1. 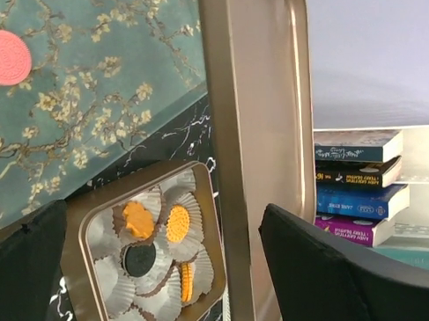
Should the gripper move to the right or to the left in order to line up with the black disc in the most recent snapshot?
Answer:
left
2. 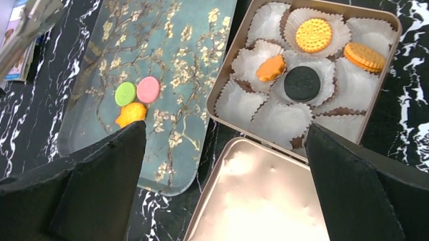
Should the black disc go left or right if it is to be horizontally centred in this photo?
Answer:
left
